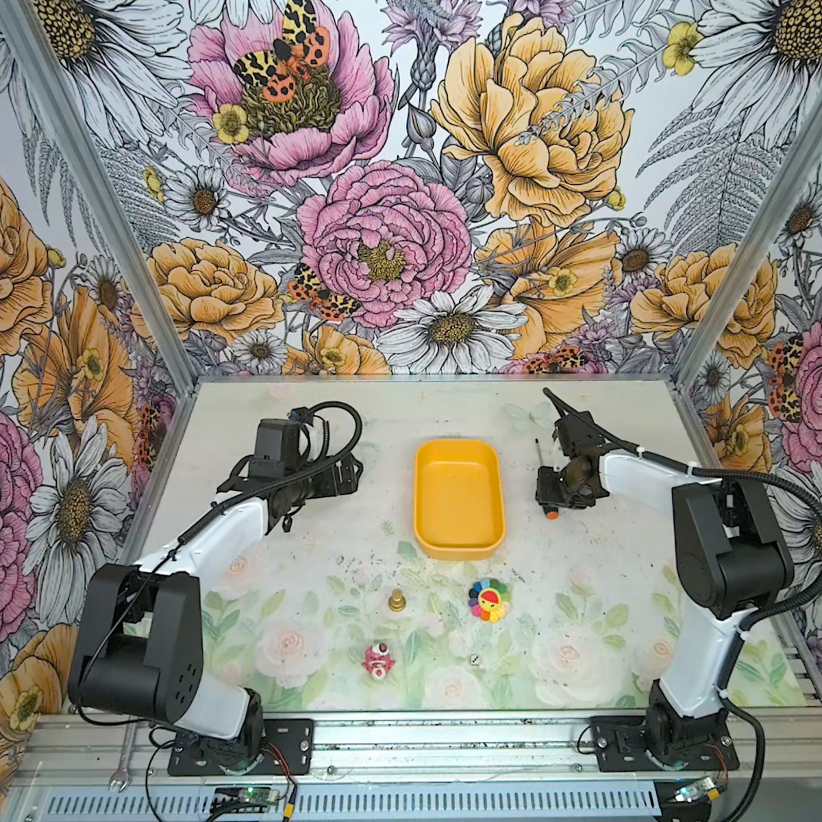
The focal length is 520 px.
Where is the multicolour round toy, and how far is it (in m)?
(489, 601), 0.883 m
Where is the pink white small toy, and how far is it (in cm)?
(377, 662), 78.8 cm
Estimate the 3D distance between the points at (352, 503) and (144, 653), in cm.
58.7
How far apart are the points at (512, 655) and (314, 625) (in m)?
0.329
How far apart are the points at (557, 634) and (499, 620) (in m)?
0.096
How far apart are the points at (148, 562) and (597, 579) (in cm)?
74.3
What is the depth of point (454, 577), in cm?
92.8
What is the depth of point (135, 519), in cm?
105.4
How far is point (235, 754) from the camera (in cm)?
68.4
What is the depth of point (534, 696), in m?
0.804
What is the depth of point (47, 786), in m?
0.728
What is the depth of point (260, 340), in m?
1.198
